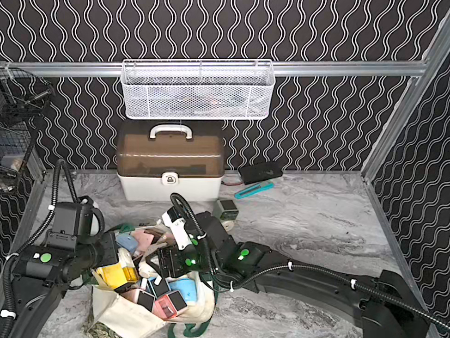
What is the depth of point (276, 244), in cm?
104.5
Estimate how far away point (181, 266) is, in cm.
72.8
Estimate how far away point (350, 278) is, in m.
0.51
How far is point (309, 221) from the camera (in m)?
1.10
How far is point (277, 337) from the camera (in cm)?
86.9
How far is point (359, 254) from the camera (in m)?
1.03
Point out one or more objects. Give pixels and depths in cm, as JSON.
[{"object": "teal utility knife", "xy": [258, 188], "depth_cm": 116.6}]
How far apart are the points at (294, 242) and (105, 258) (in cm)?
61.0
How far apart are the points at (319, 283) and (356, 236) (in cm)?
63.7
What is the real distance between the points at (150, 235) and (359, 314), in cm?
56.1
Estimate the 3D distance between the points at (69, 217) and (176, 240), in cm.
24.0
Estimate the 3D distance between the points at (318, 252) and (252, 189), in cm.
29.4
